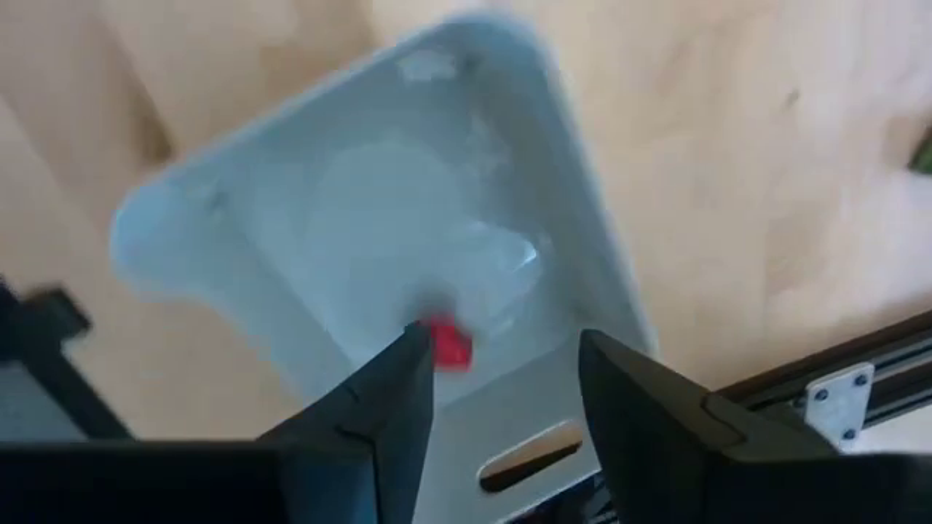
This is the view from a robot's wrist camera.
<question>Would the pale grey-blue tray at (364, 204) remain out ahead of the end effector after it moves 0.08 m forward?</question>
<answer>Yes</answer>
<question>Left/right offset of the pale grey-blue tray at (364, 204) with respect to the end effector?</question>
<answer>Left by 6.1 cm</answer>
